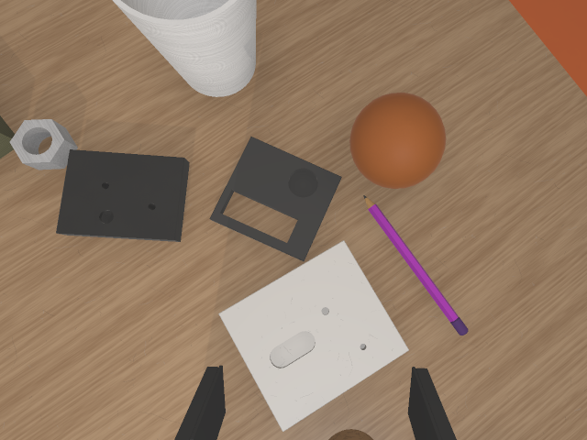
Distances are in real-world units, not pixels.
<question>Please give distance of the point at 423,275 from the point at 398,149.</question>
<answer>4 in.</answer>
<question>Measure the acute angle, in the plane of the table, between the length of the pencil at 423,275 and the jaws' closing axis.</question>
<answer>54 degrees.</answer>
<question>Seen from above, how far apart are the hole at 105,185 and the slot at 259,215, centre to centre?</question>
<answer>4 in.</answer>
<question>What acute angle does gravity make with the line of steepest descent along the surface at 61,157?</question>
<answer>0 degrees.</answer>
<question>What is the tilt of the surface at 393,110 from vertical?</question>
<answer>66 degrees.</answer>
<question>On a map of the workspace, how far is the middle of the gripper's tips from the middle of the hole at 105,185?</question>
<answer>7 in.</answer>
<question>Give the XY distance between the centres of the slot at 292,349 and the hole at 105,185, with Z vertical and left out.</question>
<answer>7 in.</answer>
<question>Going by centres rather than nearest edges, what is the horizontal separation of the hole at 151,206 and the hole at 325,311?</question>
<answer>6 in.</answer>
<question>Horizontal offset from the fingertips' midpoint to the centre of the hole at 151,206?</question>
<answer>6 in.</answer>
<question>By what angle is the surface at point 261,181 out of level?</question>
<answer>0 degrees.</answer>
